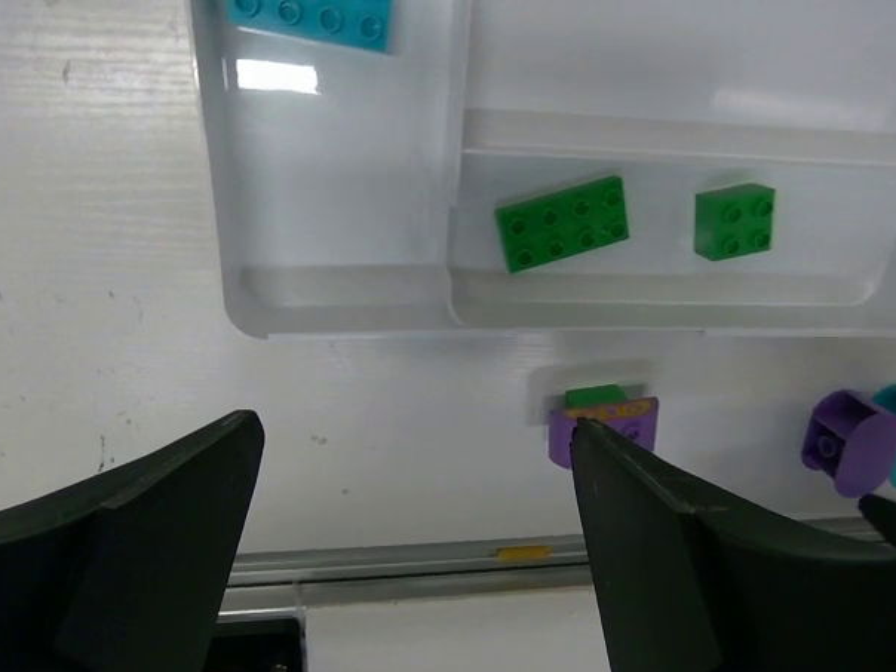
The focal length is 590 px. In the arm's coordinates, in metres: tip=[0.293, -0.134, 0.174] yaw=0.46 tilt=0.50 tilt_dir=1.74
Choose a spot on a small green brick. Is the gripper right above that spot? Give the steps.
Small green brick: at (548, 229)
Where the gripper would land: (376, 268)
Gap right in the image ~ 0.084 m
Gap up in the image ~ 0.021 m
Image right, in the arm's axes = (cos(yaw), sin(yaw)) = (cos(0.46), sin(0.46)) = (0.896, 0.444)
Image up, in the arm's axes = (-sin(yaw), cos(yaw)) = (-0.444, 0.896)
Move = gap right * image right + gap up * image up = 0.084 * (0.896, 0.444) + 0.021 * (-0.444, 0.896) = (0.066, 0.056) m
Target = tip + move = (0.293, -0.134) + (0.066, 0.056) = (0.359, -0.078) m
Length of the move = sqrt(0.066**2 + 0.056**2) = 0.087 m
Lined up (within 0.02 m)? 0.087 >= 0.02, so no
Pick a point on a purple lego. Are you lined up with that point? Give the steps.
Purple lego: at (855, 436)
Where the gripper would land: (376, 268)
Gap right in the image ~ 0.284 m
Gap up in the image ~ -0.105 m
Image right, in the arm's axes = (cos(yaw), sin(yaw)) = (cos(0.46), sin(0.46)) = (0.896, 0.444)
Image up, in the arm's axes = (-sin(yaw), cos(yaw)) = (-0.444, 0.896)
Move = gap right * image right + gap up * image up = 0.284 * (0.896, 0.444) + (-0.105) * (-0.444, 0.896) = (0.301, 0.032) m
Target = tip + move = (0.293, -0.134) + (0.301, 0.032) = (0.594, -0.102) m
Length of the move = sqrt(0.301**2 + 0.032**2) = 0.303 m
Lined up (within 0.02 m)? 0.303 >= 0.02, so no
